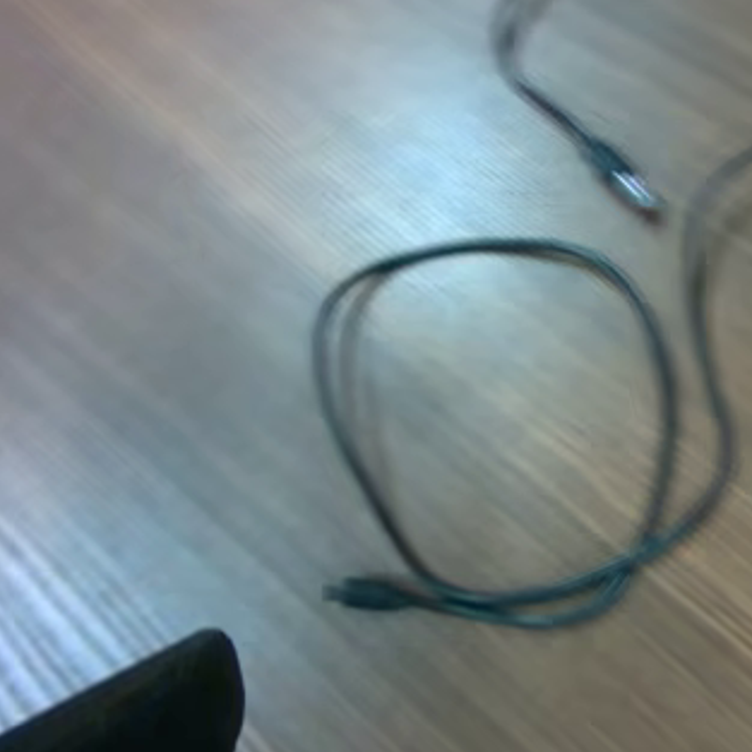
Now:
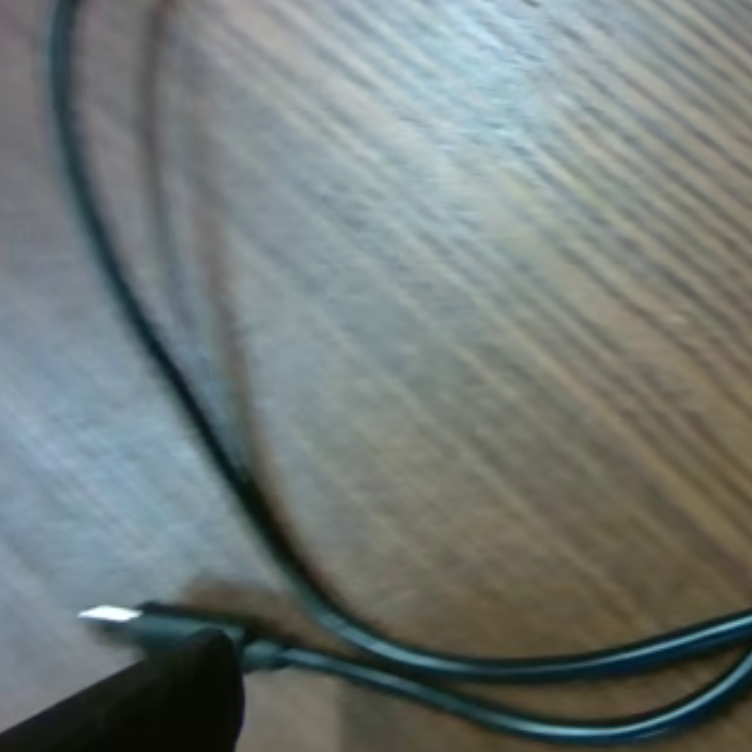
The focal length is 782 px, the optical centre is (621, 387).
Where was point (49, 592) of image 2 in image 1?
[285, 586]
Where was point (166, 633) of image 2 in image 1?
[348, 599]
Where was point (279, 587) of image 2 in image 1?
[404, 572]
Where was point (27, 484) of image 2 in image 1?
[278, 534]
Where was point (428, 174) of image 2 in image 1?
[473, 388]
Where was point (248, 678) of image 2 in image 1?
[388, 618]
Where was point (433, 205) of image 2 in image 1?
[475, 401]
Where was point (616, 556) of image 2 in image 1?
[556, 546]
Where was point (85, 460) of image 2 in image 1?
[309, 521]
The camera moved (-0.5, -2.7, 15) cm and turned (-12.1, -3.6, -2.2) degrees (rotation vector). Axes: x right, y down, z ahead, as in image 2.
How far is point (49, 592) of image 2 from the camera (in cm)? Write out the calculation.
In image 1: (285, 586)
Lens distortion: too large to triangulate
Depth by eye ~ 12.2 cm
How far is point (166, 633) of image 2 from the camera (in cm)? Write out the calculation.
In image 1: (348, 599)
Lens distortion: small
Without the rotation = (348, 599) rotated by (12.1, 3.6, 2.2) degrees = (405, 417)
Disparity in x = 405 - 166 = 239 px
Pixels from centre = 405 - 621 = -216 px
Depth = (focal length * move right - pixels from centre * move ahead) / disparity = (782 * (-0.5) - (-216) * 15) / 239 = (-391 - (-3240)) / 239 = 2849 / 239 = 11.9 cm
